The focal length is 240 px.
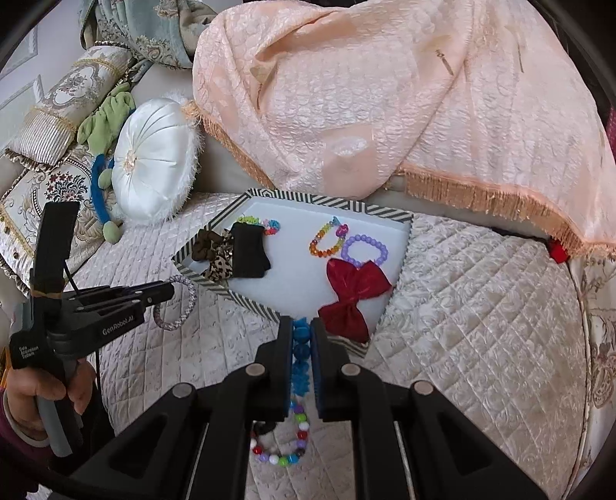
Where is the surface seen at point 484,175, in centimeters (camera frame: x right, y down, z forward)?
(29.1, -13.7, 26.2)

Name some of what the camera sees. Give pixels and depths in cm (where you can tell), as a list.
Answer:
- tray (402, 217): 33.7 cm
- blue bead bracelet (301, 348)
- multicoloured bead bracelet (285, 442)

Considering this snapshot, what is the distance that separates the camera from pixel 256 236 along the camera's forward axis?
35.9cm

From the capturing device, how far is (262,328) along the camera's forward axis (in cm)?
28.1

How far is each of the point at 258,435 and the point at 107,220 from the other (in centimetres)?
74.3

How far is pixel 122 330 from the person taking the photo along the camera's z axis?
0.423 ft

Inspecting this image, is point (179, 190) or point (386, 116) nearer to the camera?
point (386, 116)

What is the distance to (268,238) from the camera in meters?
0.40

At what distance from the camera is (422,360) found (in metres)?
0.21

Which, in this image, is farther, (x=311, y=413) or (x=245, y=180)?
(x=245, y=180)

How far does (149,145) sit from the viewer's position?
0.44m

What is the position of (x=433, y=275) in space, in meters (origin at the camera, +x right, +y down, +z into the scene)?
(0.184, 0.017, 0.283)

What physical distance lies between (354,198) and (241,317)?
278mm

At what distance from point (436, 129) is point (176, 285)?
487 mm

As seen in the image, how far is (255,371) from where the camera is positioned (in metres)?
0.08

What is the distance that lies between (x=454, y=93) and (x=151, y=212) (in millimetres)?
680

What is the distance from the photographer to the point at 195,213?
538 millimetres

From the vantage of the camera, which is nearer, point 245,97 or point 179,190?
point 245,97
